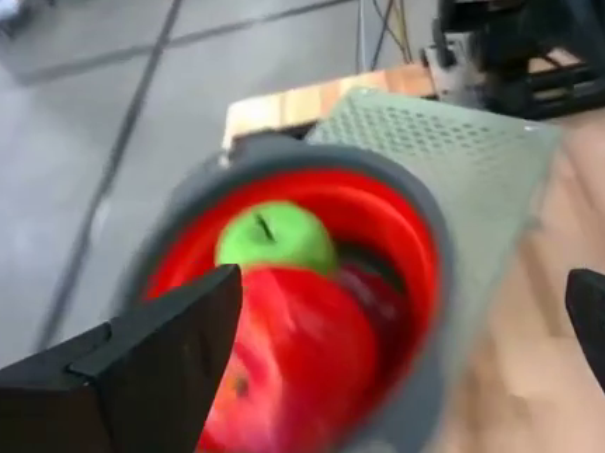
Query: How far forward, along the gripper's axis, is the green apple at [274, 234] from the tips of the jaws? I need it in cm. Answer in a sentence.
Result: Ignoring sideways offset, the green apple at [274, 234] is ahead of the fingertips along the tool axis by 16.2 cm.
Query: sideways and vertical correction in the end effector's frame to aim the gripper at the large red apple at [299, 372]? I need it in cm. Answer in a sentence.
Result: Aligning the claw with the large red apple at [299, 372] in gripper coordinates takes 3.9 cm left and 8.1 cm down.
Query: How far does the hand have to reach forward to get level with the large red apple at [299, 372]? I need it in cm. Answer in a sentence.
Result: The gripper's remaining advance to be level with the large red apple at [299, 372] is 6.5 cm.
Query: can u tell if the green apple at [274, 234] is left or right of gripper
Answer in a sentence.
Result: Horizontally, the green apple at [274, 234] is offset from the gripper to the left.
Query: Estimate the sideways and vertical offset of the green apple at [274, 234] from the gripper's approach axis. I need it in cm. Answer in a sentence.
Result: In the end effector's frame, pointing the fingers straight at the green apple at [274, 234] calls for a shift of 6.7 cm left and 5.7 cm down.
